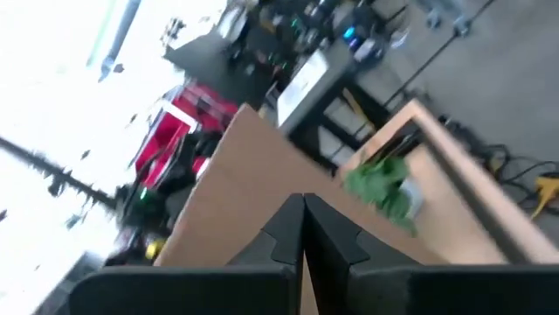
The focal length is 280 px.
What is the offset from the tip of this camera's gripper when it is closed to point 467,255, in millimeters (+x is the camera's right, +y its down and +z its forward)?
(278, 128, 314)

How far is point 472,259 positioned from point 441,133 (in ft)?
0.967

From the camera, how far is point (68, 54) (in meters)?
3.095

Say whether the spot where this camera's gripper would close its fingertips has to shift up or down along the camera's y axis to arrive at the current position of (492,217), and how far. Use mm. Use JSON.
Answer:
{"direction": "down", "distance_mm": 70}

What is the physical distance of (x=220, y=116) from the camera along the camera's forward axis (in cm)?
313.1

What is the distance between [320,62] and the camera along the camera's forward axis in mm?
1189

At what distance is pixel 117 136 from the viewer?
326.8 centimetres

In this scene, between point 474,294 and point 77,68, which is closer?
point 474,294

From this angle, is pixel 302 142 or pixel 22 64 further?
pixel 22 64

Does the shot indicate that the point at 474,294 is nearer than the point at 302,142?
Yes

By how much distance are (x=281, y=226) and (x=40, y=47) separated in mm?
4003

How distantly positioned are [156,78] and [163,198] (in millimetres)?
3272

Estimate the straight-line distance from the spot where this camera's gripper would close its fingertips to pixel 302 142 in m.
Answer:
1.044

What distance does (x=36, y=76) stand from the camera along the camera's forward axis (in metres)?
2.960

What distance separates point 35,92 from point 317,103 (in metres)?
3.326

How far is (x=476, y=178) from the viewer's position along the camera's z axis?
48.2cm

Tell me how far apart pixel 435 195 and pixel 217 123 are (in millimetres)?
2733

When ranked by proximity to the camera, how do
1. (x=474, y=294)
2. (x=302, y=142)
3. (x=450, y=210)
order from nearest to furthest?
(x=474, y=294) < (x=450, y=210) < (x=302, y=142)

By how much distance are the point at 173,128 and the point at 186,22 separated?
1283mm

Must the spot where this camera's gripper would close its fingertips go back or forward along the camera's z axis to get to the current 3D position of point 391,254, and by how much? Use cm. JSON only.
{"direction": "back", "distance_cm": 4.7}

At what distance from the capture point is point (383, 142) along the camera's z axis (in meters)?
0.795

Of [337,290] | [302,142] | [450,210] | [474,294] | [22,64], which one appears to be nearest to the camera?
[474,294]

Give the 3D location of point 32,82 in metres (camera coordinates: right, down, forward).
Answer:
(-2.563, -0.799, 2.944)

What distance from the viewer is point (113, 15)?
3091 millimetres

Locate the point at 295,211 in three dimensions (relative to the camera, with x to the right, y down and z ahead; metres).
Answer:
(0.006, 0.016, 0.086)

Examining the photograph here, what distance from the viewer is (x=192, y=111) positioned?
3.016m

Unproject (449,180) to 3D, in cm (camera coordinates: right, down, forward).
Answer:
(32.5, 4.1, 52.9)
